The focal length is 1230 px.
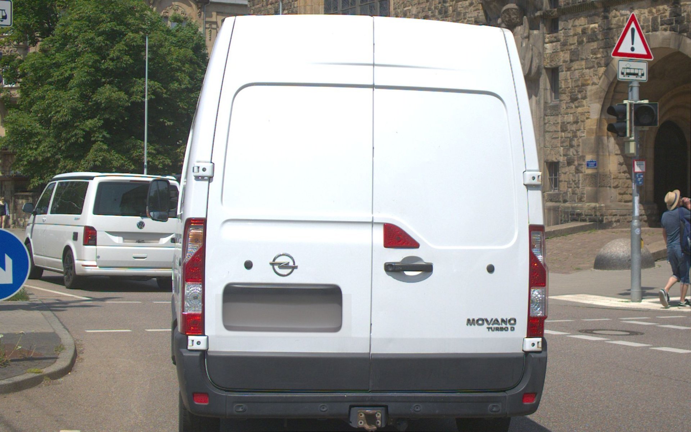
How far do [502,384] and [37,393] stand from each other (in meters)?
4.52

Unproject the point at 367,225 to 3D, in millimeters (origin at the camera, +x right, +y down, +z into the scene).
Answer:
(123, 69, 6250)

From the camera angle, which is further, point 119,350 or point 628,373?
point 119,350

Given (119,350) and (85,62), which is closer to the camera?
(119,350)

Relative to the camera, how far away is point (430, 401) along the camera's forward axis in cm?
626

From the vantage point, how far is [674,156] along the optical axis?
3636 cm

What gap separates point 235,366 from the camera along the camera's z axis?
621 centimetres

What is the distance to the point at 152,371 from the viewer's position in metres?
10.4

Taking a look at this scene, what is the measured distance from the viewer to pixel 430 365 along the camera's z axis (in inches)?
249

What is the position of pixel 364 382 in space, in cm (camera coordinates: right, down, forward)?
(11, 85, 620)

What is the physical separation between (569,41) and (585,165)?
3.59m

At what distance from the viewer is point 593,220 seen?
34.3 meters

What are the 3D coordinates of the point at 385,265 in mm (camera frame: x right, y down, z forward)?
(217, 274, 6282)

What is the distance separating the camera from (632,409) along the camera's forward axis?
30.2 ft

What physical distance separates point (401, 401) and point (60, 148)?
4843 cm

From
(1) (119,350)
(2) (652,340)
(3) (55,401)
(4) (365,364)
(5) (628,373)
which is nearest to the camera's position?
(4) (365,364)

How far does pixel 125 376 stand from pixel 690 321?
373 inches

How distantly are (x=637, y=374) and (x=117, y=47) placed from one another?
44.6 m

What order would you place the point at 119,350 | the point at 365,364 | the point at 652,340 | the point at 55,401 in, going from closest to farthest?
the point at 365,364, the point at 55,401, the point at 119,350, the point at 652,340

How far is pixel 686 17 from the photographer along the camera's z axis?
3133 cm

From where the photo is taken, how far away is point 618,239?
31619 millimetres

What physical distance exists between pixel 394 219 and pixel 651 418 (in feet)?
11.0
